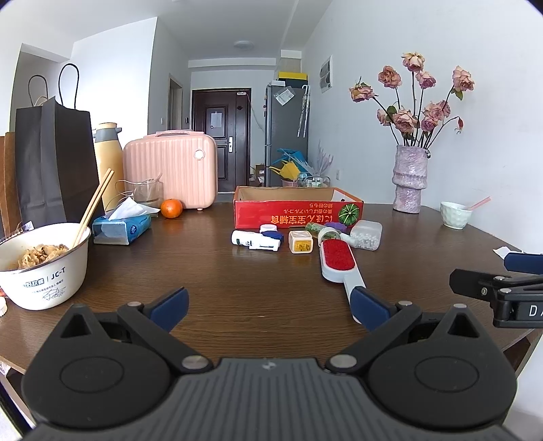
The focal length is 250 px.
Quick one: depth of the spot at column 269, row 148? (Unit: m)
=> 3.243 metres
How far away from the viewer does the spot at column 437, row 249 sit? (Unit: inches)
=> 19.5 inches
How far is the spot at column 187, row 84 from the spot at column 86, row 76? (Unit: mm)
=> 2177 millimetres
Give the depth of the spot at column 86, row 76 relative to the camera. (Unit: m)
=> 2.192 metres
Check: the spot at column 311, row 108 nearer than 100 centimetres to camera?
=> no
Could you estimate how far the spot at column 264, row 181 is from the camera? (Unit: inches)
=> 140.4 inches
